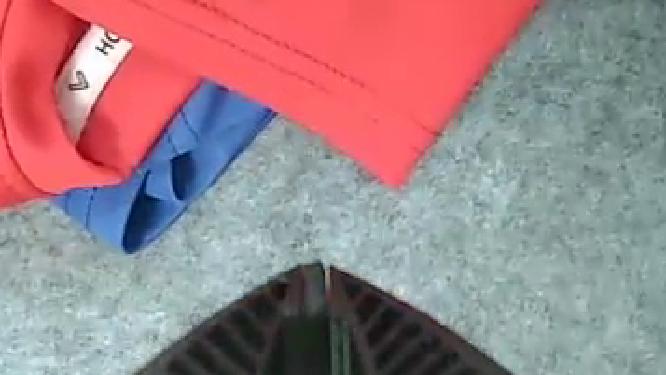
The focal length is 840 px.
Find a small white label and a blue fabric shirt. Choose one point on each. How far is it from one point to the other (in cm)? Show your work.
Small white label: pixel (103, 49), depth ≈ 19.3 cm
Blue fabric shirt: pixel (215, 127), depth ≈ 20.8 cm
Offset in the image plane ≈ 2.9 cm
Depth offset = 20.8 − 19.3 = 1.5 cm
Total distance = √(offset in the image plane² + depth offset²) = √(2.9² + 1.5²) = 3.3 cm
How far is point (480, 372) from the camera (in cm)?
10.5
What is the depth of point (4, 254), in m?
0.232
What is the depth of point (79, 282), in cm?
23.1
